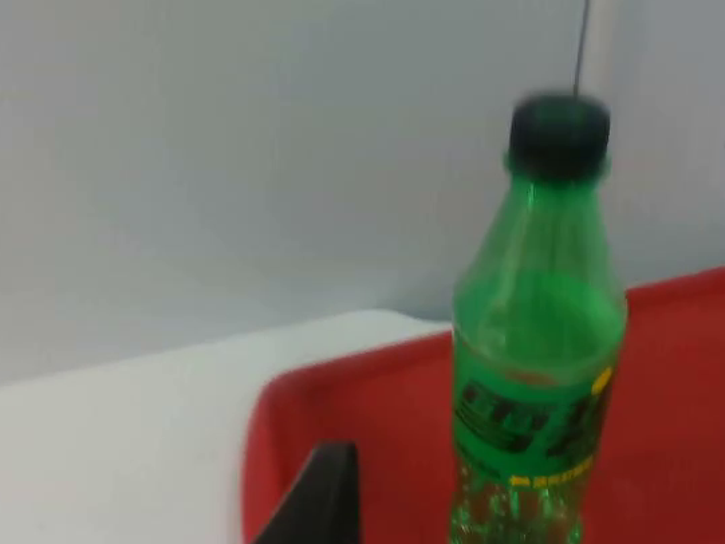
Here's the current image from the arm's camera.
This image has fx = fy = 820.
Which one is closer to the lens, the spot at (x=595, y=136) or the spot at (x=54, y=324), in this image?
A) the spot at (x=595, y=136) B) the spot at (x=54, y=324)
A) the spot at (x=595, y=136)
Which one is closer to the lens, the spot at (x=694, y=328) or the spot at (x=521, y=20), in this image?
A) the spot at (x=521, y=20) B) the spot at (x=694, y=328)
A) the spot at (x=521, y=20)
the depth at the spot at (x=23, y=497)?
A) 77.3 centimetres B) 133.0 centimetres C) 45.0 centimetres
C) 45.0 centimetres
